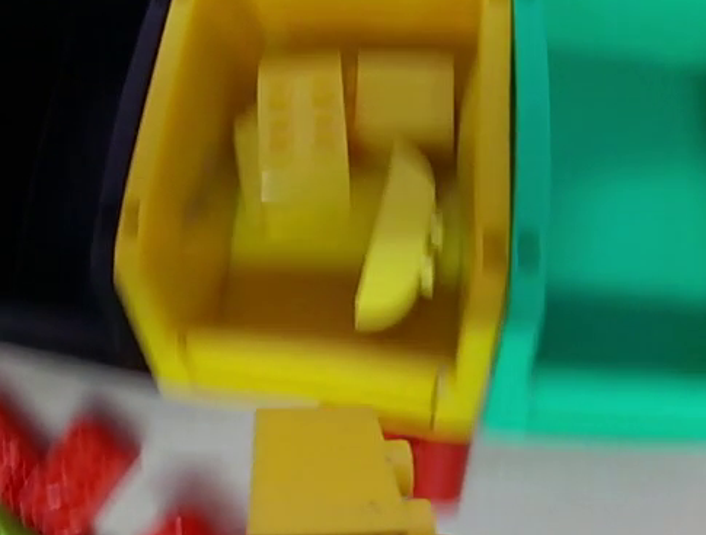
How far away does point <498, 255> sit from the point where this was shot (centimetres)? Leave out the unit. 17.2
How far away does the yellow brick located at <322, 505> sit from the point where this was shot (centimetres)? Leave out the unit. 7.1
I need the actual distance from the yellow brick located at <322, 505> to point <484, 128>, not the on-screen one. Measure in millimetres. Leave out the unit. 137
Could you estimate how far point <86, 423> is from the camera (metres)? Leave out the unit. 0.249
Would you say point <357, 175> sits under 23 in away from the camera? Yes
